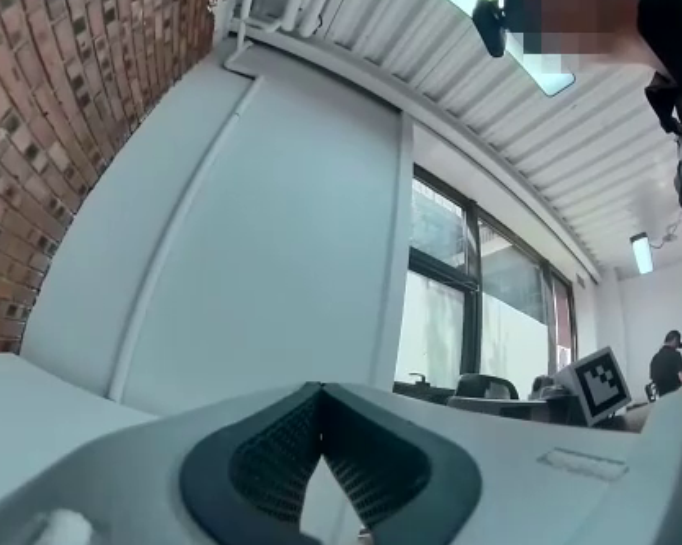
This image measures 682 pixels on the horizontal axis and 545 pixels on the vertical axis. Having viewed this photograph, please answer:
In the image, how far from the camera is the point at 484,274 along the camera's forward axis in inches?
81.67

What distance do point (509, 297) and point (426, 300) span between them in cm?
119.7

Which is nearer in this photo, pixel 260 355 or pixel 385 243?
pixel 260 355

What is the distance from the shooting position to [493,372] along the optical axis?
1.847m

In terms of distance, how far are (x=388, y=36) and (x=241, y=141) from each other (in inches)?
49.55

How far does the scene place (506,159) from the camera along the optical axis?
194.5cm

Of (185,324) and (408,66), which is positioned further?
(408,66)

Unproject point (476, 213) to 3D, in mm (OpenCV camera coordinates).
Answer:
(1267, -534, 2145)

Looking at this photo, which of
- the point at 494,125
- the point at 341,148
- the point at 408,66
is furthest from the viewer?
the point at 494,125

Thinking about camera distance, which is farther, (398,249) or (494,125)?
(494,125)

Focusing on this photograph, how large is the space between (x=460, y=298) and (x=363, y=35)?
199.2cm

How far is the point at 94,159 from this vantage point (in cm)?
58.8

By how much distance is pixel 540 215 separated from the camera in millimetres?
2178

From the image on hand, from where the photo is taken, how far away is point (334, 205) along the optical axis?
3.620ft

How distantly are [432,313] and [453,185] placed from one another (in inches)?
45.69

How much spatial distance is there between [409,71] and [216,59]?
1.288 m

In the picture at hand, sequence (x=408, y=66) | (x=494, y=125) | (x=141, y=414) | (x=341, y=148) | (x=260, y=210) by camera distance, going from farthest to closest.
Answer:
(x=494, y=125), (x=408, y=66), (x=341, y=148), (x=260, y=210), (x=141, y=414)

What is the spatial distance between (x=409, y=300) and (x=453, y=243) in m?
0.712

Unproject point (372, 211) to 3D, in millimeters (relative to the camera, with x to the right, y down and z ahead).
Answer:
(155, -297, 1196)

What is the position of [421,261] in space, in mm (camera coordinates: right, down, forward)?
(536, -74, 1630)

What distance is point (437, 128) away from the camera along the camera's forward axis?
163.0cm

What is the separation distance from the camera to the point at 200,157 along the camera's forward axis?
2.842ft

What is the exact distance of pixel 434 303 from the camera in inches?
66.93
